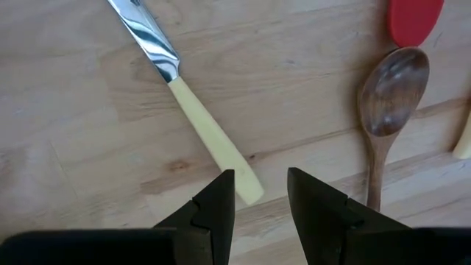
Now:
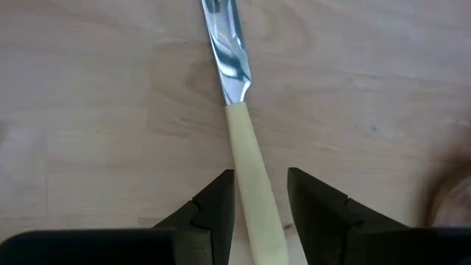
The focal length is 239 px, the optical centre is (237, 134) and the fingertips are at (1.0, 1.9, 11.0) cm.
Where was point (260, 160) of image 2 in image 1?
[210, 117]
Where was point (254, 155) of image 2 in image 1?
[203, 115]
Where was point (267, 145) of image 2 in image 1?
[211, 102]
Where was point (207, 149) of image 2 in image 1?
[168, 120]
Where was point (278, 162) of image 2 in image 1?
[225, 112]
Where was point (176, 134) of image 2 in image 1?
[143, 116]
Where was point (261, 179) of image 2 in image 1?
[215, 129]
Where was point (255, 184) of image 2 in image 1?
[210, 133]
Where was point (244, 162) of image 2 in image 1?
[198, 122]
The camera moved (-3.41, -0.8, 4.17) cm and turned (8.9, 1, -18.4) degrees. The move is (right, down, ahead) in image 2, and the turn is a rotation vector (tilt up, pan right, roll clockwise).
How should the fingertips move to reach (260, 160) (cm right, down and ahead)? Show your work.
Same point in image 1: (210, 117)
Lens distortion: small
Corrected for the turn = (210, 117) rotated by (-8.9, -1, 18.4) degrees = (207, 145)
Shift in x = 207 - 260 = -53 px
Pixels from centre = 207 - 237 = -30 px
Depth = (focal length * move right - pixels from centre * move ahead) / shift = (239 * (-3.41) - (-30) * 4.17) / (-53) = (-814.99 - (-125.1)) / (-53) = -689.89 / (-53) = 13.0 cm
Right of the camera = (x - centre x) * depth / focal length = (260 - 237) * 13.0 / 239 = 1.3 cm
Down from the camera = (y - centre y) * depth / focal length = (160 - 134) * 13.0 / 239 = 1.4 cm
Offset = (right, down, depth) - fingertips = (1.3, 1.4, 13.0) - (1.0, 1.9, 11.0) = (0.3, -0.5, 2.0) cm
Is that point where the fingertips would close? no
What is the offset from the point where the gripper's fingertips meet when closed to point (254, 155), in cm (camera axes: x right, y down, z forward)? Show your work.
Same point in image 1: (203, 115)
Lens distortion: small
Corrected for the turn = (203, 115) rotated by (-8.9, -1, 18.4) degrees = (201, 141)
Shift in x = 201 - 254 = -53 px
Pixels from centre = 201 - 237 = -36 px
Depth = (focal length * move right - pixels from centre * move ahead) / shift = (239 * (-3.41) - (-36) * 4.17) / (-53) = (-814.99 - (-150.12)) / (-53) = -664.87 / (-53) = 12.5 cm
Right of the camera = (x - centre x) * depth / focal length = (254 - 237) * 12.5 / 239 = 0.9 cm
Down from the camera = (y - centre y) * depth / focal length = (155 - 134) * 12.5 / 239 = 1.1 cm
Offset = (right, down, depth) - fingertips = (0.9, 1.1, 12.5) - (1.0, 1.9, 11.0) = (-0.1, -0.8, 1.5) cm
Is that point where the fingertips would close? no
